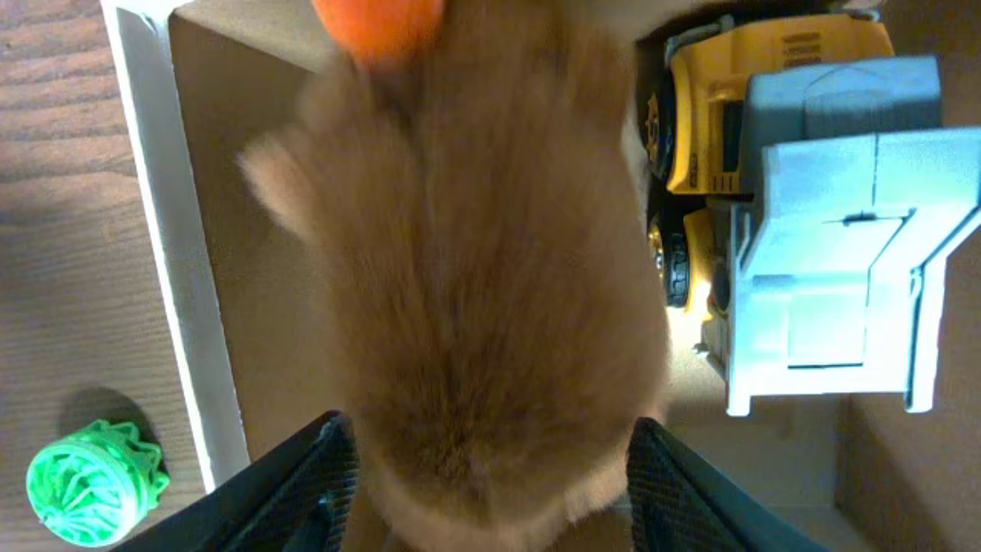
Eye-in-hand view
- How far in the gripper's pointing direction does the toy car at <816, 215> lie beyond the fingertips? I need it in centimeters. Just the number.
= 2.7
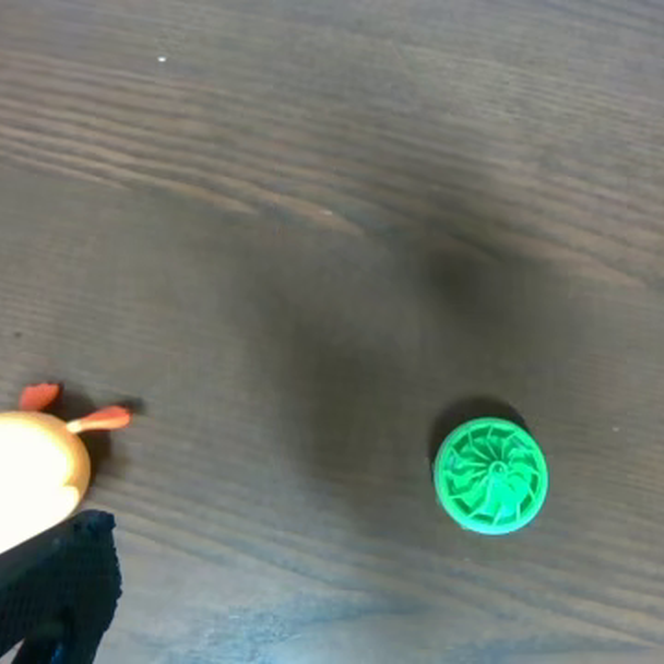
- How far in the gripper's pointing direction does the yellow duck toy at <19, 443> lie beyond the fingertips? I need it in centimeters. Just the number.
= 13.5
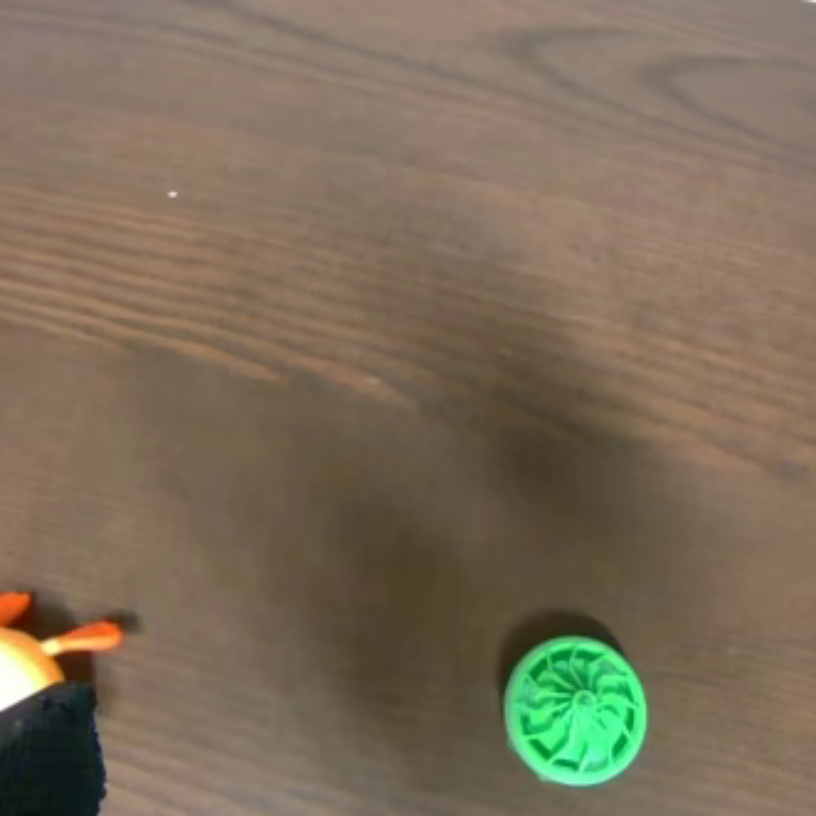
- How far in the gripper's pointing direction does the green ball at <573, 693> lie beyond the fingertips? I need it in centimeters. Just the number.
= 14.9
